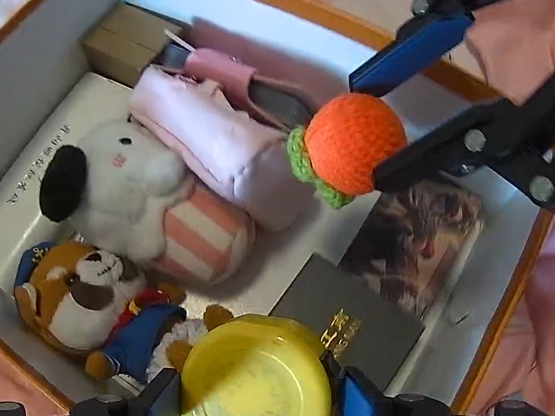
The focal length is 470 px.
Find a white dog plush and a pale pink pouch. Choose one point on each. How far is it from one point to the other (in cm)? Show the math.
White dog plush: pixel (129, 186), depth ≈ 22.6 cm
Pale pink pouch: pixel (211, 136), depth ≈ 21.6 cm
Gap across the image ≈ 4.8 cm
Depth gap = 22.6 - 21.6 = 1.0 cm
Total distance = √(gap across the image² + depth gap²) = √(4.8² + 1.0²) = 4.9 cm
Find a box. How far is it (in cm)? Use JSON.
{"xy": [34, 16], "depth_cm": 23.0}
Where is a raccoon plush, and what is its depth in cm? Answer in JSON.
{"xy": [84, 293], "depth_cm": 22.8}
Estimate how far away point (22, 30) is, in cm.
22.9
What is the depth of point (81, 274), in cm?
23.3
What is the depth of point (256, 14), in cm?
23.5
